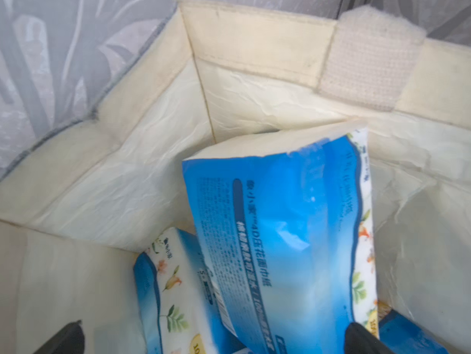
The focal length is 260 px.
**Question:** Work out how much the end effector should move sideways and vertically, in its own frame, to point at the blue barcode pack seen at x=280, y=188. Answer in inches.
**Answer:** 1.1 in right, 1.5 in up

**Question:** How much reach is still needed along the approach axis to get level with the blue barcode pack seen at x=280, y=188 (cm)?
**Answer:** about 3.8 cm

